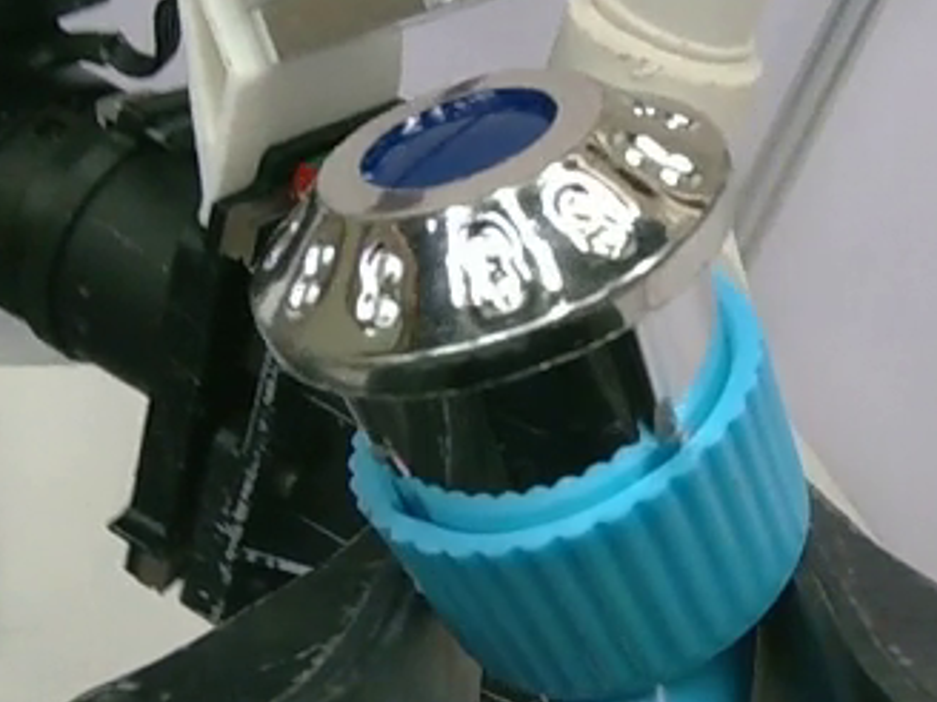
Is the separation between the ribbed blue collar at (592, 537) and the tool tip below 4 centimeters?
No
